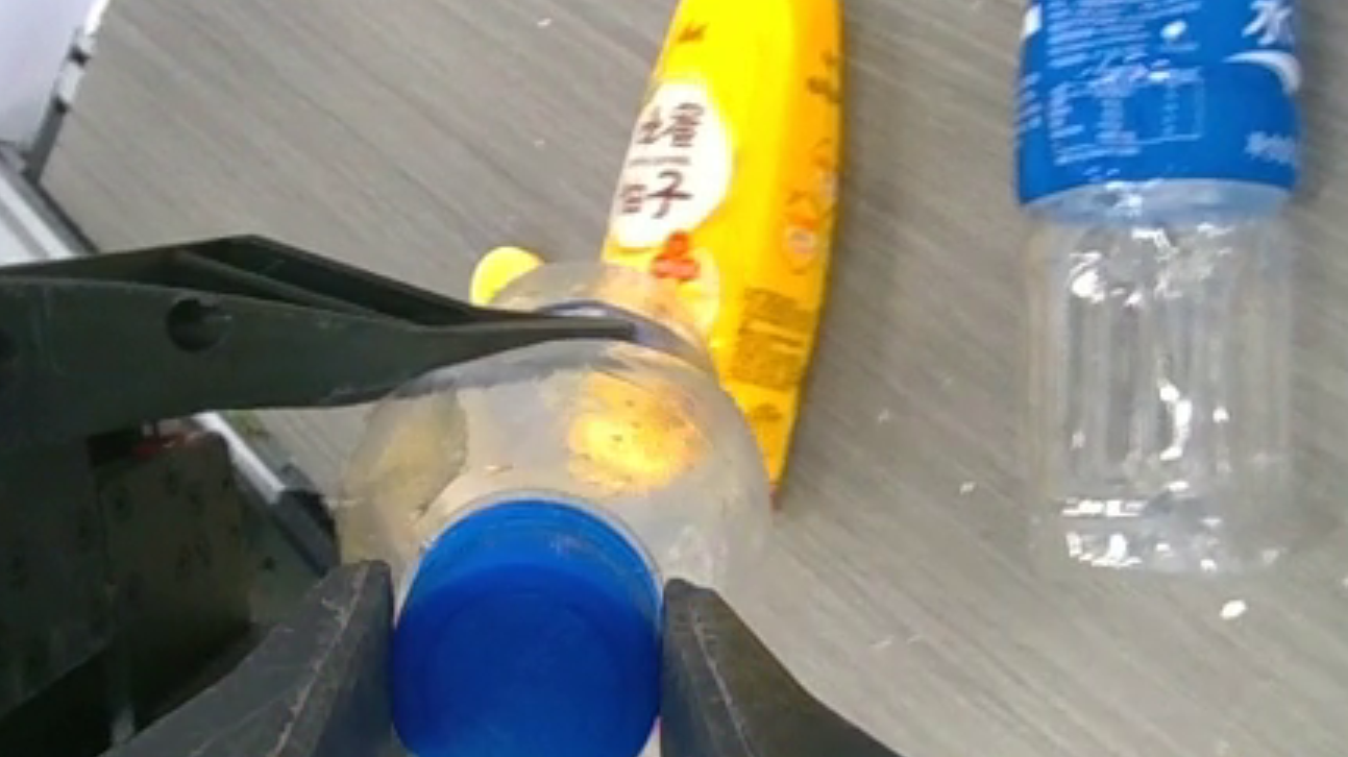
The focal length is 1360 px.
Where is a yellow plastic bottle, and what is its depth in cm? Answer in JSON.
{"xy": [724, 211], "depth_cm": 40.4}
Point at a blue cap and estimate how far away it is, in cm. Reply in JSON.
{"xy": [530, 636], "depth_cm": 13.9}
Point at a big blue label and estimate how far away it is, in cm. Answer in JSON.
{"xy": [1155, 86], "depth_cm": 32.2}
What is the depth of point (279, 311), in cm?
20.0
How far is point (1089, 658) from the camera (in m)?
0.386
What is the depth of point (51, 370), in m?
0.173
